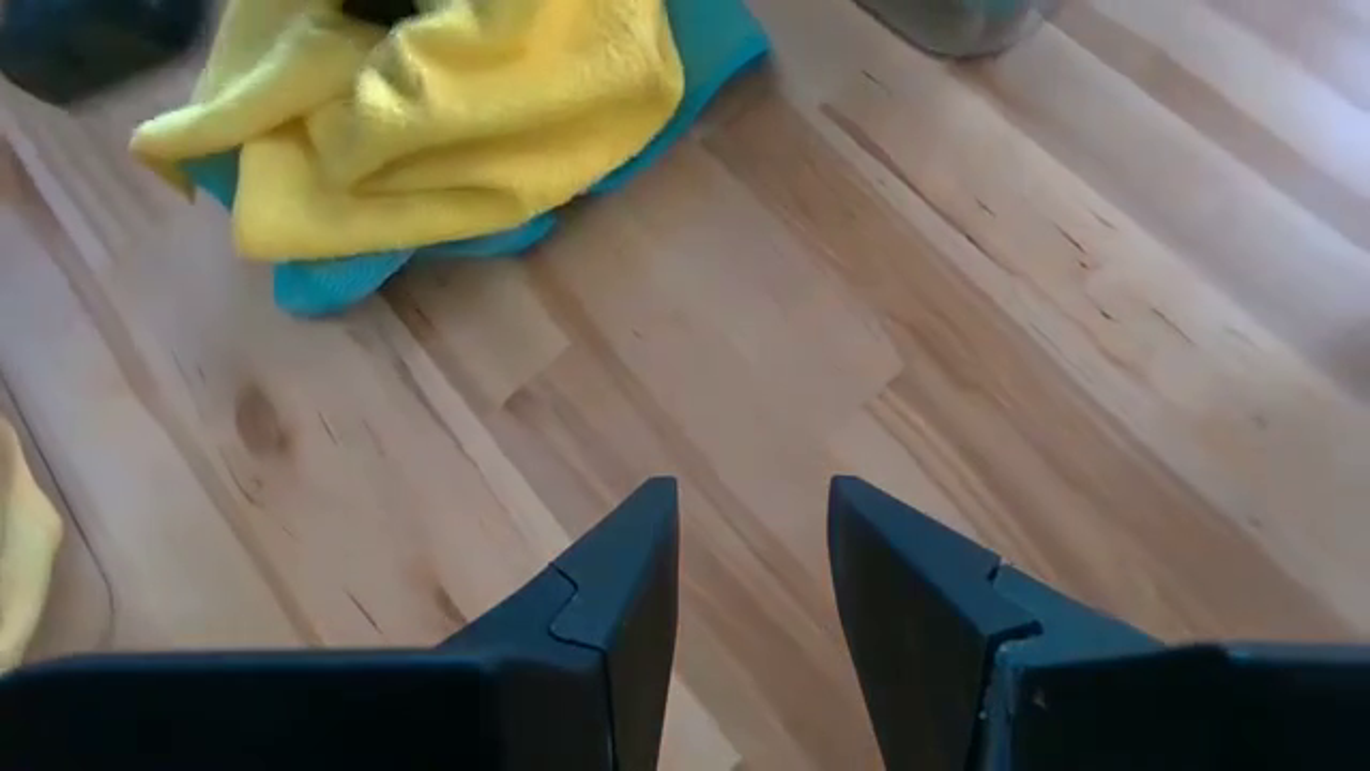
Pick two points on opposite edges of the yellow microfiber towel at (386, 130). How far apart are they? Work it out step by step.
True size ≈ 17.1 cm
Endpoints: (138, 130), (660, 130)
Size in pixels = 660 - 138 = 522 px
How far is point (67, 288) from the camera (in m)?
0.29
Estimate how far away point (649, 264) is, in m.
0.26
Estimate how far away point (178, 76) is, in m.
0.31
